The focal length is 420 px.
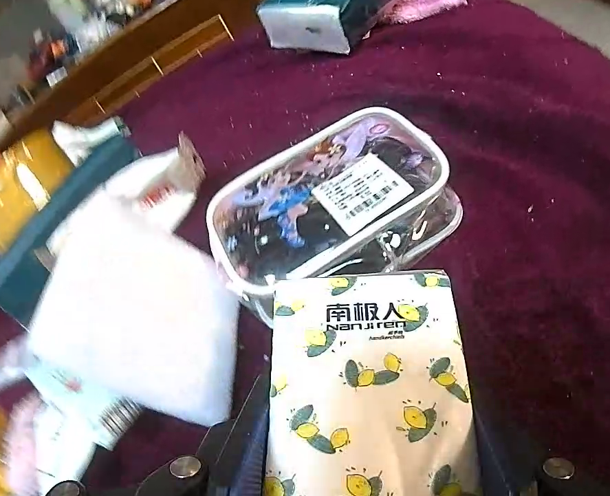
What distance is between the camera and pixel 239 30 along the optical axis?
0.990 m

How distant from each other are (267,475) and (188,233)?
0.573 ft

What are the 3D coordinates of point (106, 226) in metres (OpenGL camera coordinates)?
(-0.073, 0.009, -0.144)

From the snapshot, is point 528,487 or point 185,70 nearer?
point 528,487

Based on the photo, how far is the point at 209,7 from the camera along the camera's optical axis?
0.931 meters

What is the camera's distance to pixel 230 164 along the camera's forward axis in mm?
277

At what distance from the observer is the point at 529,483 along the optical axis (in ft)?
0.203

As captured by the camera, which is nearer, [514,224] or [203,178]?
[514,224]

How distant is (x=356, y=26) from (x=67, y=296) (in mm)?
287

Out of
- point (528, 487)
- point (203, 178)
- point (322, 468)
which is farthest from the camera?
point (203, 178)

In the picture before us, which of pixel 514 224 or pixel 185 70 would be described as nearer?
pixel 514 224

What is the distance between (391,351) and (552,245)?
0.079 metres

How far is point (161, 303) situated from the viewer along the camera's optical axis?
14.6cm

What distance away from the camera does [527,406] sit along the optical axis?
4.14 inches

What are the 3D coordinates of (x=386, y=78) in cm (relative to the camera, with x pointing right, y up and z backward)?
(5.2, 11.6, -26.8)

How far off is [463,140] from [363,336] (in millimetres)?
129

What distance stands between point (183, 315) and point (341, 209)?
0.069 meters

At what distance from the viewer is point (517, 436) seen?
0.253 ft

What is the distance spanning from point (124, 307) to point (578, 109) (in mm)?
218

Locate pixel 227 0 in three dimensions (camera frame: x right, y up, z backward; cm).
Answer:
(-21.3, 62.1, -92.8)

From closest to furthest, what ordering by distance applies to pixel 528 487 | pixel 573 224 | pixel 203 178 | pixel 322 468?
pixel 528 487
pixel 322 468
pixel 573 224
pixel 203 178

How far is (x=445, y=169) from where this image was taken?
14.7 cm

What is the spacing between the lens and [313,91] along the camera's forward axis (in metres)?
0.301
